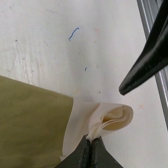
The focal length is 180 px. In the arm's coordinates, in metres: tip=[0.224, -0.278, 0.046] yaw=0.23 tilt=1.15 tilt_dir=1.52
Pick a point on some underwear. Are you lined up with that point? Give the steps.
Underwear: pixel (11, 120)
Spot straight below the gripper: (74, 139)
Gap right in the image ≈ -0.062 m
Gap up in the image ≈ 0.011 m
Image right, in the arm's axes = (cos(yaw), sin(yaw)) = (cos(0.23), sin(0.23)) = (0.974, 0.228)
Image up, in the arm's axes = (-sin(yaw), cos(yaw)) = (-0.228, 0.974)
Move = gap right × image right + gap up × image up = -0.062 × (0.974, 0.228) + 0.011 × (-0.228, 0.974) = (-0.063, -0.003) m
Goal = tip + move = (0.224, -0.278) + (-0.063, -0.003) = (0.161, -0.281) m
Length of the move = √((-0.063)² + (-0.003)²) = 0.063 m
Lined up (within 0.02 m)? 0.063 ≥ 0.02, so no
